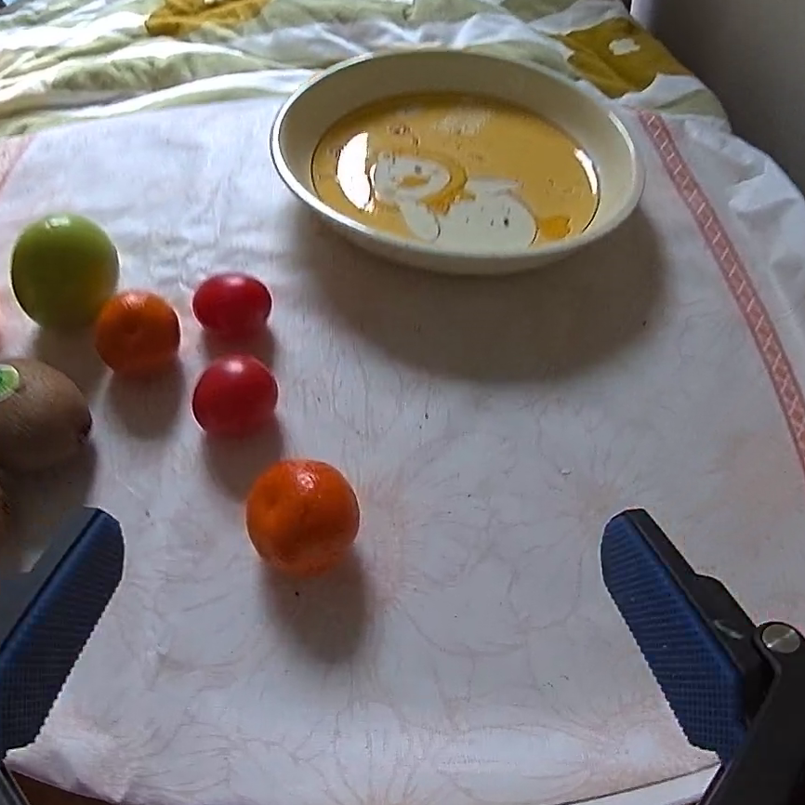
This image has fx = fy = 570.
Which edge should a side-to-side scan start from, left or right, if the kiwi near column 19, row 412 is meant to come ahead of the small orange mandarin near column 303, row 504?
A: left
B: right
A
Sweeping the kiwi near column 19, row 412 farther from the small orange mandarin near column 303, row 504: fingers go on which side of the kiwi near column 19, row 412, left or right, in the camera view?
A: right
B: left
A
